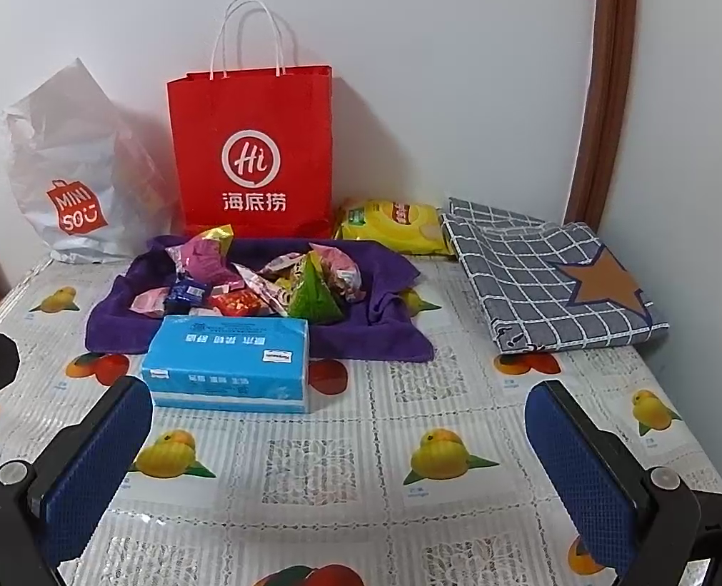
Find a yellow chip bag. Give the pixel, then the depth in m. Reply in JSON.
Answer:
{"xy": [391, 223], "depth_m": 0.672}

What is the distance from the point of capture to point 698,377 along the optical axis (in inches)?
17.71

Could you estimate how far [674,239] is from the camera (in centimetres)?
50.8

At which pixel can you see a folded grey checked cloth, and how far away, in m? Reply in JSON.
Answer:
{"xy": [545, 284], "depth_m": 0.580}

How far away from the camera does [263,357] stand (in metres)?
0.391

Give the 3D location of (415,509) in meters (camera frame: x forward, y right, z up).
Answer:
(0.325, 0.046, -0.176)

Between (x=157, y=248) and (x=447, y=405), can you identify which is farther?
(x=157, y=248)

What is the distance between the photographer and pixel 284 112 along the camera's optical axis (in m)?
0.539

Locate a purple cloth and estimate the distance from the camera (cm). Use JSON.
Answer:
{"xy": [388, 334], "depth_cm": 47.0}

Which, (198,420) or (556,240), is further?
(556,240)

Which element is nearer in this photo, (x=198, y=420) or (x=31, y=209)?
(x=198, y=420)

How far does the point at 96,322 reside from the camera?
1.484 ft

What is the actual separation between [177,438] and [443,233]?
477mm

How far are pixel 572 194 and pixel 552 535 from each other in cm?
63.8

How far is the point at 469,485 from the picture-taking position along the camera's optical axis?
0.343 m

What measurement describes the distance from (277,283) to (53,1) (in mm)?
612

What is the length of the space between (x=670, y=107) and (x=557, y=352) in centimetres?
39.2

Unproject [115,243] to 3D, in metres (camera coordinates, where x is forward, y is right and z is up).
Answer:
(0.600, -0.377, 0.070)

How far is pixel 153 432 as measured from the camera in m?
0.373

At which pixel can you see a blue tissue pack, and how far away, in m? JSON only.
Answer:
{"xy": [226, 362], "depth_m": 0.383}

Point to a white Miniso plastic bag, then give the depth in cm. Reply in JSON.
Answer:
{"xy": [73, 177], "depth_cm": 51.5}

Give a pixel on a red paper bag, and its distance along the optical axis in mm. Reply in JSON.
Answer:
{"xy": [251, 148], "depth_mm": 568}

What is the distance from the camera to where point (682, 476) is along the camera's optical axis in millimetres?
320
